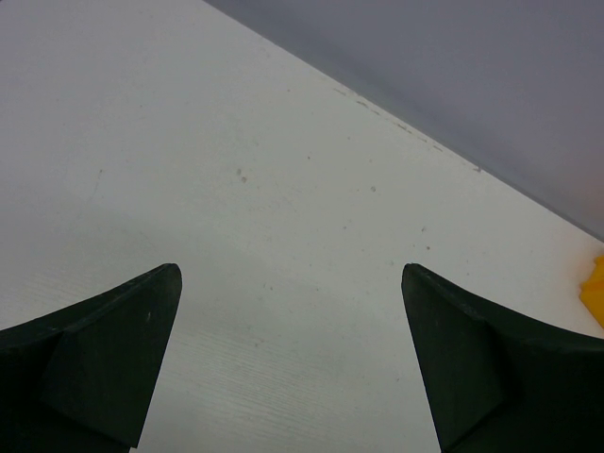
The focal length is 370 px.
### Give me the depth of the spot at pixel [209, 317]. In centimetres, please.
34.1

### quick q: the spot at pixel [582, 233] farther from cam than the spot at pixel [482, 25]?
yes

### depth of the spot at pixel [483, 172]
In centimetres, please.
62.4

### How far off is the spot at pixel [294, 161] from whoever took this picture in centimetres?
46.1

